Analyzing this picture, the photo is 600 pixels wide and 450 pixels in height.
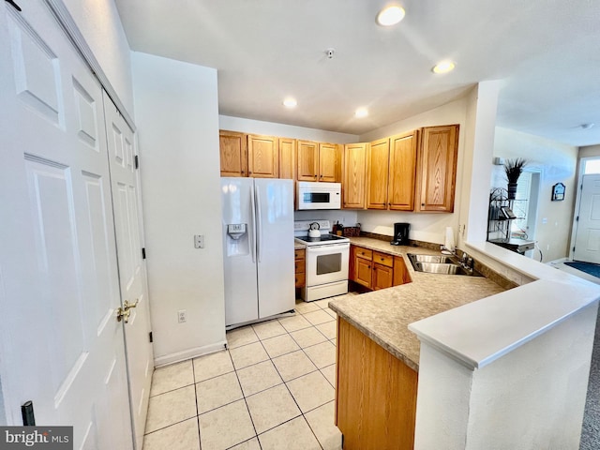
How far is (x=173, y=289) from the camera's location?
206 centimetres

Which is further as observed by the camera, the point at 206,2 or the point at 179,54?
the point at 179,54

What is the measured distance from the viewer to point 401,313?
126 centimetres

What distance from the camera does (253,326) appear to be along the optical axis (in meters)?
2.79

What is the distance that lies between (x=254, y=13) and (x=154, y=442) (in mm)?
2695

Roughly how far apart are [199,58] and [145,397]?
101 inches

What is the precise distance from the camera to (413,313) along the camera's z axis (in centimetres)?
127

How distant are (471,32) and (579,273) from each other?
5204 millimetres

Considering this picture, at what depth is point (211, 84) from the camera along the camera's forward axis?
207cm

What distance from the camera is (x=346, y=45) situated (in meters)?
1.74

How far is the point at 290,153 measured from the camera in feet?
11.1

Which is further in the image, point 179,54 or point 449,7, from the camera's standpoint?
point 179,54

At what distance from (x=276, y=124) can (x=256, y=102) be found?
2.55ft

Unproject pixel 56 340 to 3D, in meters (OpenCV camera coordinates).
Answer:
(-0.61, 0.29, 0.59)

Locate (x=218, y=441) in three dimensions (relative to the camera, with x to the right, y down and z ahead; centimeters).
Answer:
(-50, 133, 145)

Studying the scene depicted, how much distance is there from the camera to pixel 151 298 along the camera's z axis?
78.4 inches

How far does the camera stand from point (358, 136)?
167 inches

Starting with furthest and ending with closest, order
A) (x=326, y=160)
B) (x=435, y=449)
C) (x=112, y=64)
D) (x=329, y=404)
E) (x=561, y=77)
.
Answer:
1. (x=326, y=160)
2. (x=561, y=77)
3. (x=329, y=404)
4. (x=112, y=64)
5. (x=435, y=449)

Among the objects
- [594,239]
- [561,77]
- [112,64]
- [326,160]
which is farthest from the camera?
[594,239]

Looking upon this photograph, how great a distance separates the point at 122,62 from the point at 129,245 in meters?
1.18

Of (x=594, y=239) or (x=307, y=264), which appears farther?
(x=594, y=239)

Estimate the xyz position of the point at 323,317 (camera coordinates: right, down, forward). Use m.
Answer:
(0.30, 1.16, 2.96)

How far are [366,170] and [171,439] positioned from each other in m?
3.52
